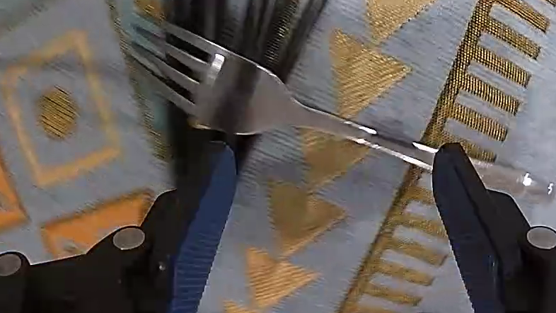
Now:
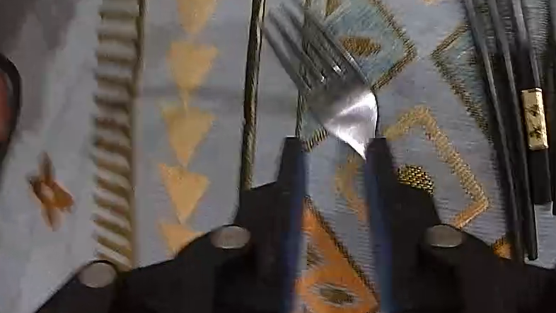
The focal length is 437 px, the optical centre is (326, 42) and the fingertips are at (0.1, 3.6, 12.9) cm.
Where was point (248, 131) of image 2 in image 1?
out of view
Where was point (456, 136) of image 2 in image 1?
[105, 73]
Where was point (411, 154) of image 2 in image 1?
[63, 77]
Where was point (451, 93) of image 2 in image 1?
[111, 27]
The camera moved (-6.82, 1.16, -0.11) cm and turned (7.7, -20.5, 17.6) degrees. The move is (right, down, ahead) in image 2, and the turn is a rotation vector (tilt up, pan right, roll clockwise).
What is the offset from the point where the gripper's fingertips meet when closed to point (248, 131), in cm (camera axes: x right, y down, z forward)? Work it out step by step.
Match in image 1: out of view, so can't triangulate
Depth by eye: about 18.7 cm
Right of the camera = (x - centre x) * depth / focal length = (248 - 326) * 18.7 / 437 = -3.3 cm
Down from the camera = (y - centre y) * depth / focal length = (131 - 42) * 18.7 / 437 = 3.8 cm
From the fingertips = (right, down, depth) - fingertips = (-3.3, 3.8, 18.7) - (0.1, 3.6, 12.9) = (-3.4, 0.2, 5.8) cm
Between the fingers? no
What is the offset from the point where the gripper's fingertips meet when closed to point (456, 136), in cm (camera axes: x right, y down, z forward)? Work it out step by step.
Match in image 1: (105, 73)
Lens distortion: too large to triangulate
Depth by eye: about 16.2 cm
Right of the camera: about 5.0 cm
Down from the camera: about 3.6 cm
From the fingertips = (right, down, depth) - fingertips = (5.0, 3.6, 16.2) - (0.1, 3.6, 12.9) = (4.9, 0.0, 3.3) cm
Between the fingers? no
